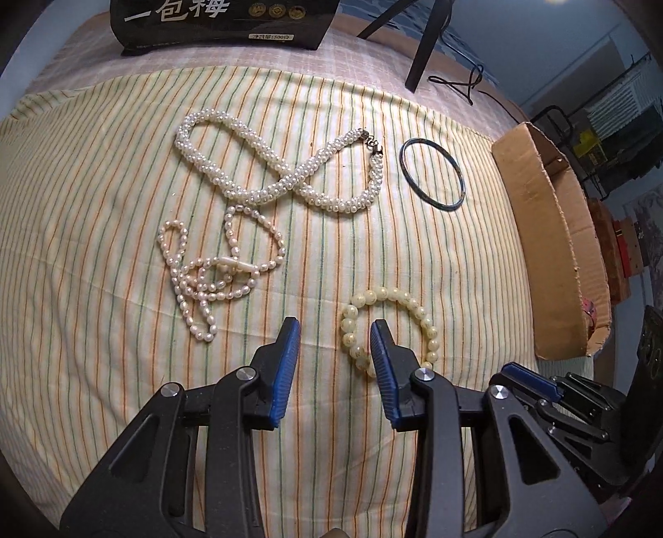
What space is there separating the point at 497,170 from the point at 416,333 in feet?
0.748

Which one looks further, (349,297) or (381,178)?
(381,178)

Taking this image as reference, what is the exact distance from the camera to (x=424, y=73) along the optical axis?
0.273 meters

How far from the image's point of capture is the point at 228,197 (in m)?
0.130

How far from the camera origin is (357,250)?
0.148 m

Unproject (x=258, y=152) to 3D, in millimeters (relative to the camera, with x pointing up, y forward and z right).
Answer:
(68, 144, -46)

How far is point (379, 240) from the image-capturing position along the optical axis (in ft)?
0.506

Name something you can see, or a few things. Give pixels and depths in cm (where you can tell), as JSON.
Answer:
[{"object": "thick twisted pearl necklace", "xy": [281, 174]}, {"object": "cable", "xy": [460, 84]}, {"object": "box", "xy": [546, 248], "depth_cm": 17.9}, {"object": "thin pearl strand", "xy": [216, 272]}, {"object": "pale yellow bead bracelet", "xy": [394, 326]}, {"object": "dark bangle", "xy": [433, 176]}]

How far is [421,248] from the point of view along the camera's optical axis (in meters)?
0.164

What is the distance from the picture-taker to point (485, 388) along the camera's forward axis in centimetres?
15.2

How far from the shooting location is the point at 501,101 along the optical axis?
0.375 meters

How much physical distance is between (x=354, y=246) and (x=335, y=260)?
15 millimetres

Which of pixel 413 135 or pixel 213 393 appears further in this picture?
pixel 413 135

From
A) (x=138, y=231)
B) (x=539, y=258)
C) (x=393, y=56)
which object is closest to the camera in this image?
(x=138, y=231)

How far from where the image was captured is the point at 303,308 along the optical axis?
128 millimetres

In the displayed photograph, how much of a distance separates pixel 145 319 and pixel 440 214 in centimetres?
20.4

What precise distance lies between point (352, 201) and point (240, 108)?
10.6cm

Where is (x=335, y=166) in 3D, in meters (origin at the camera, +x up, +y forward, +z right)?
(0.062, 0.161, 0.002)
